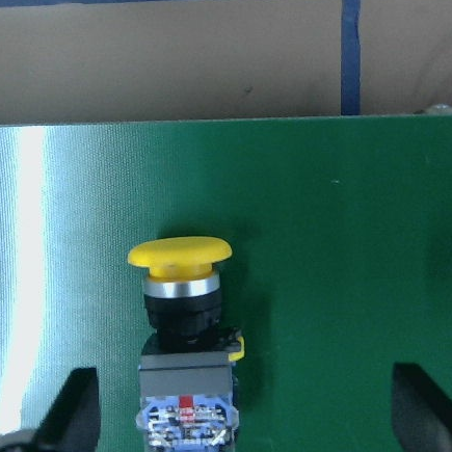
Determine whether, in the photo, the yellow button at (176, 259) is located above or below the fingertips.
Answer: Above.
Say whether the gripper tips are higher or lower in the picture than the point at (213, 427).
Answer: Higher.
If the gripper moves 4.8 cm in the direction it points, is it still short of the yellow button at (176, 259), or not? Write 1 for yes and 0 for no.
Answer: 0
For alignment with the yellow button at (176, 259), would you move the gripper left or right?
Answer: Left.
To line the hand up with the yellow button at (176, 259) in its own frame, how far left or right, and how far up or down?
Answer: Left by 2.4 cm, up by 3.3 cm.
